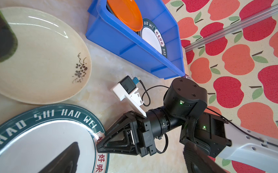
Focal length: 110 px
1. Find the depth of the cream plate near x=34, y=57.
The camera is 16.6 cm from the cream plate near x=34, y=57.
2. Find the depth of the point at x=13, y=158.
The camera is 13.0 cm from the point at x=13, y=158.
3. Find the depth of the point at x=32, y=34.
The camera is 16.7 cm from the point at x=32, y=34.
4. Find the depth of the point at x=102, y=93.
The camera is 25.3 cm from the point at x=102, y=93.
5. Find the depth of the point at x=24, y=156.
The camera is 13.8 cm from the point at x=24, y=156.
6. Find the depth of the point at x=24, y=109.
The camera is 15.0 cm from the point at x=24, y=109.
